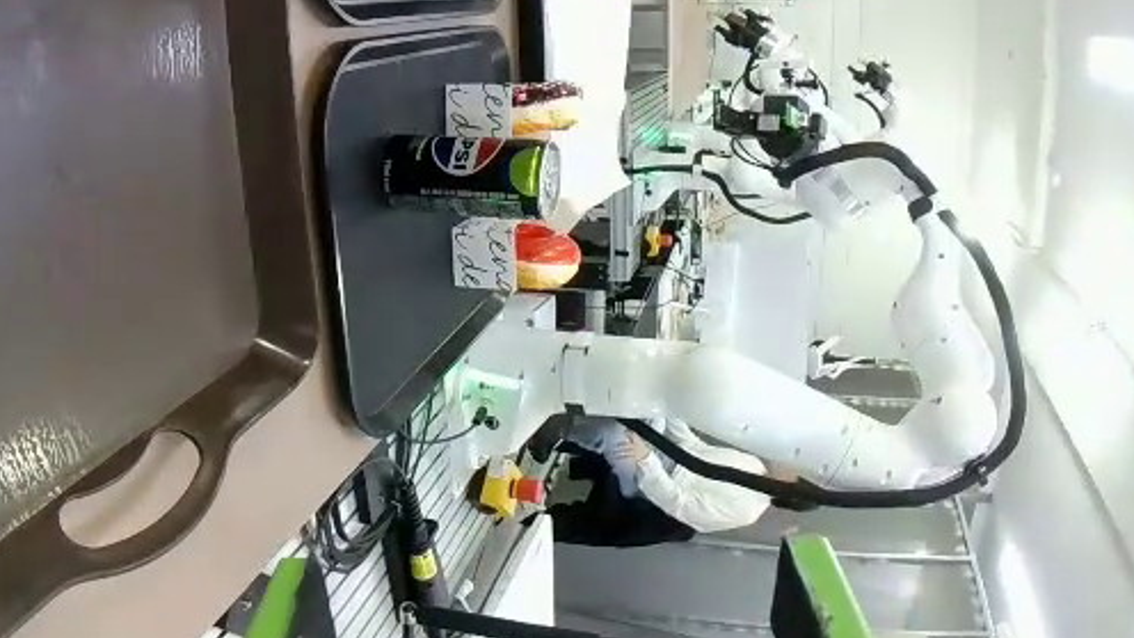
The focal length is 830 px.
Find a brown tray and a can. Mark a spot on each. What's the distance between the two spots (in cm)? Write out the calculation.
Brown tray: pixel (53, 259), depth ≈ 28.0 cm
Can: pixel (501, 179), depth ≈ 50.2 cm
Offset across the image ≈ 17.4 cm
Depth offset = 50.2 - 28.0 = 22.2 cm
Distance = √(offset across the image² + depth offset²) = √(17.4² + 22.2²) = 28.2 cm
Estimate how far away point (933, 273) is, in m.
1.009
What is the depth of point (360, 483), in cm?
85.2
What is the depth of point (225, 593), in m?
0.397
